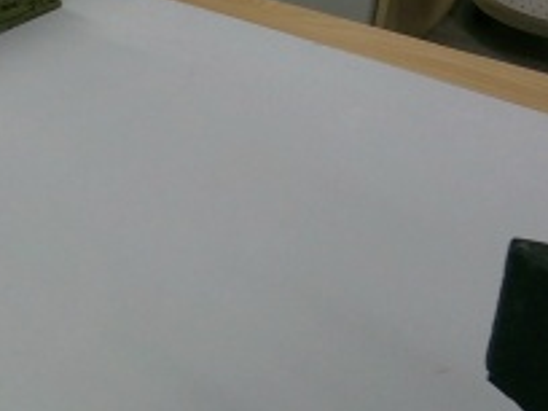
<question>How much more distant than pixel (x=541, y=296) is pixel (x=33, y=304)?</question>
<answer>0.161 metres farther.</answer>
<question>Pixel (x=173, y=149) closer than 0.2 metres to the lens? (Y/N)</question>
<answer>N.</answer>
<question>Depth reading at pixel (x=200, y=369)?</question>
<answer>I'd estimate 0.236 metres.</answer>
